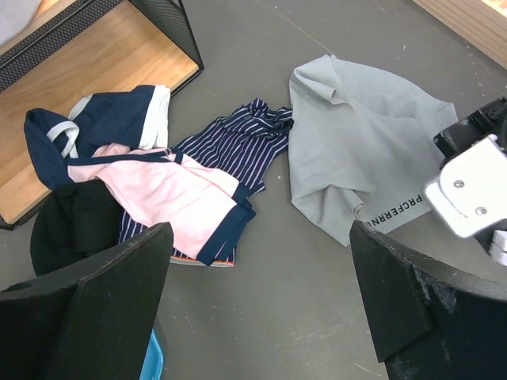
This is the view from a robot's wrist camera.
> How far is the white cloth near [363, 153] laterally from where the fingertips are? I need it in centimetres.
right by 12.0
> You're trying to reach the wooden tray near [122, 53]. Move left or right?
left
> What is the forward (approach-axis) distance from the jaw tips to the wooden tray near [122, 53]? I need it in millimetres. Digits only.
307
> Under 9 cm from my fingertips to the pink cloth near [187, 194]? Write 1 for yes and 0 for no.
0
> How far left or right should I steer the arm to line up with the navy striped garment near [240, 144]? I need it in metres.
left by 0.022
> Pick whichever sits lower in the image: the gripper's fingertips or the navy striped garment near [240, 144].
the gripper's fingertips
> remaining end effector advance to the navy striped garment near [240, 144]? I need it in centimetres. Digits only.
17.9
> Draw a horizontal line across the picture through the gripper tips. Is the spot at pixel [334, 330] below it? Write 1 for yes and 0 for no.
1
